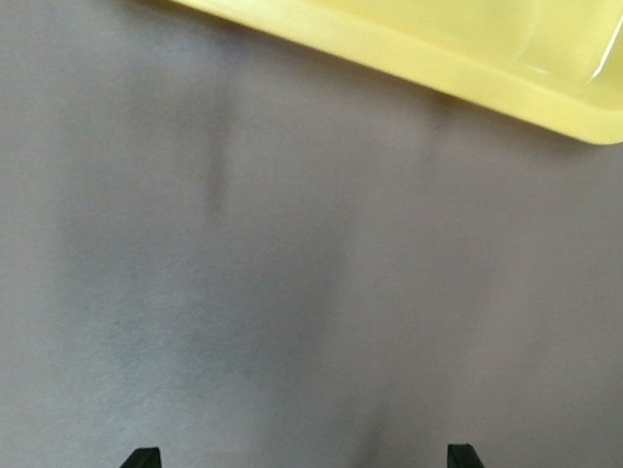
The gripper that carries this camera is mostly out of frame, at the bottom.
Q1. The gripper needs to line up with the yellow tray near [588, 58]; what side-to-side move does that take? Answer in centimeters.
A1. Right 13.0 cm.

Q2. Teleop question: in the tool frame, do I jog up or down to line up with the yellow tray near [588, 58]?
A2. Up.

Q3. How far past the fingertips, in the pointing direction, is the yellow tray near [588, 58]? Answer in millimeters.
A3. 79 mm.

